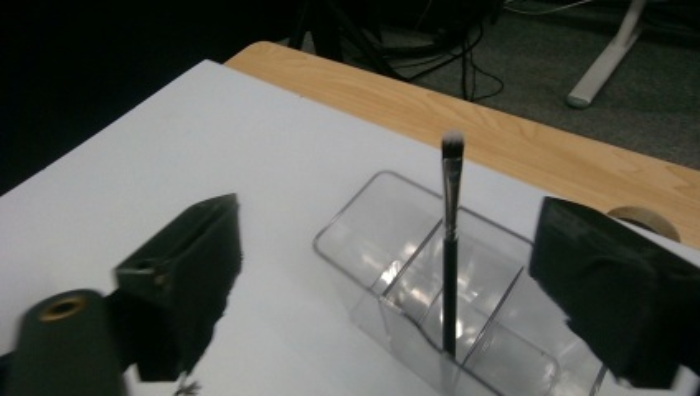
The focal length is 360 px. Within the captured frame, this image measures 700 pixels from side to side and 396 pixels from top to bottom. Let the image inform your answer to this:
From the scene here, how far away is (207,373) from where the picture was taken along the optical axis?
247mm

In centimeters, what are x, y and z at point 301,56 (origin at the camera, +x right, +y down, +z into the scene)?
(-7.0, -20.5, 52.2)

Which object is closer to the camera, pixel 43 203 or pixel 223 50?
pixel 43 203

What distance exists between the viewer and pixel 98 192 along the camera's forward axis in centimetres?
38.2

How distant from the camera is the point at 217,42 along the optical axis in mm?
1134

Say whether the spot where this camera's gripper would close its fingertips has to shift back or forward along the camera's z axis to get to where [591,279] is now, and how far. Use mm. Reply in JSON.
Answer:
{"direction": "back", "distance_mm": 39}

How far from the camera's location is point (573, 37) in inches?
56.74

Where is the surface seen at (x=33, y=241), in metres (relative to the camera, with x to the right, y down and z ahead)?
(-0.312, 0.044, 0.352)

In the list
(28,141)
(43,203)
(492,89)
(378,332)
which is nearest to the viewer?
(378,332)

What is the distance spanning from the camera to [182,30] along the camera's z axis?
101.2 centimetres

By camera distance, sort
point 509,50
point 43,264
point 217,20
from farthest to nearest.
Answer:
point 509,50 > point 217,20 > point 43,264

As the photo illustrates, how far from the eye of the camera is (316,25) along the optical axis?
141.7cm

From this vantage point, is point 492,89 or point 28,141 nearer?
point 28,141

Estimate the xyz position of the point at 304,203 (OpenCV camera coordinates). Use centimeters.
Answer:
(-4.0, 0.6, 32.5)

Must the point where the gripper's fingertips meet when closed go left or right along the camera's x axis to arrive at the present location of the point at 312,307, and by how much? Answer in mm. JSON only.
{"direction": "left", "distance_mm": 36}

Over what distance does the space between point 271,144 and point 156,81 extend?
0.787 meters

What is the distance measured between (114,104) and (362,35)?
907 millimetres

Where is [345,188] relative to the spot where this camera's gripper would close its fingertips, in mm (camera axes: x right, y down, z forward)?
(-12, -14, 215)

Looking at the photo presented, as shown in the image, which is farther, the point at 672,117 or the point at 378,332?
the point at 672,117

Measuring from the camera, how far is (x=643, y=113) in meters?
1.147

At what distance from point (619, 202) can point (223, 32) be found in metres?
1.186

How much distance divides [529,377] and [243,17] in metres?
1.312

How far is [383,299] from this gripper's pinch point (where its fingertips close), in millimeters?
57

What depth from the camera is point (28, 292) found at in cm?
31.5

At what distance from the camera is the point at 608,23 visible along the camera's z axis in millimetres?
1455

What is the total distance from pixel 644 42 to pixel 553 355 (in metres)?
1.662

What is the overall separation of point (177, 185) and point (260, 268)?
146 mm
